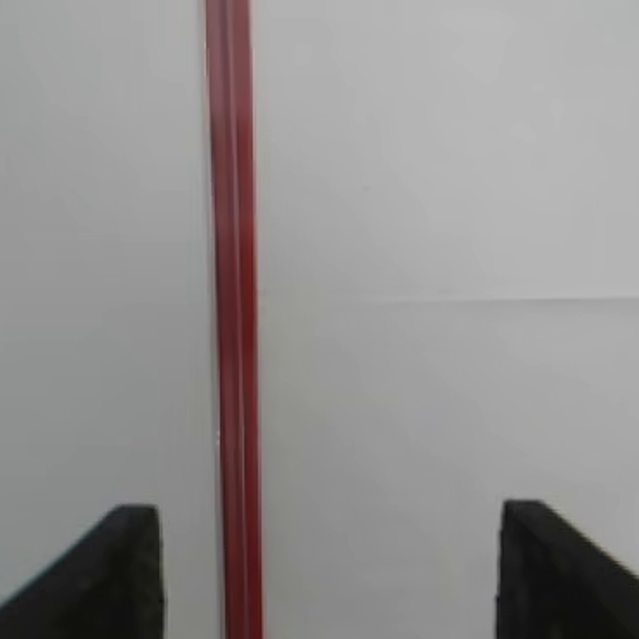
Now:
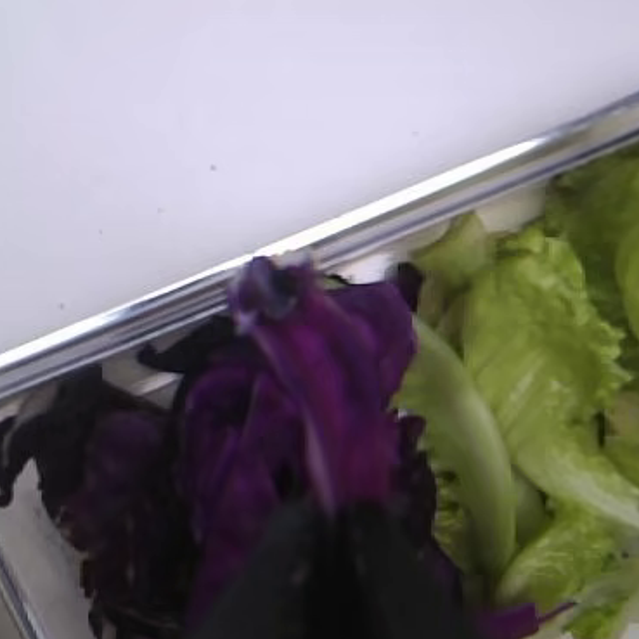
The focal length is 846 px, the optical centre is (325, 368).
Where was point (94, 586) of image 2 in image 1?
out of view
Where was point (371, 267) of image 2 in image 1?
out of view
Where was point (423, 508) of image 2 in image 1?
out of view
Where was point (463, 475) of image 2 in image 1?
out of view
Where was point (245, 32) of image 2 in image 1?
out of view
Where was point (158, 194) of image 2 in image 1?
out of view
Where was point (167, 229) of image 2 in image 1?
out of view
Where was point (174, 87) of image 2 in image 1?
out of view
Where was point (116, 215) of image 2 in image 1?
out of view
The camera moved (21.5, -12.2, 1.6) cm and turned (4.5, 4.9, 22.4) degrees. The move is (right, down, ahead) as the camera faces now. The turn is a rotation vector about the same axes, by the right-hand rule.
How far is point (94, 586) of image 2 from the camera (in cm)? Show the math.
In image 1: out of view, so can't triangulate
Estimated depth: about 19.9 cm
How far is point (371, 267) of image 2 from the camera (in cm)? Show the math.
In image 1: out of view, so can't triangulate
Estimated depth: about 22.4 cm
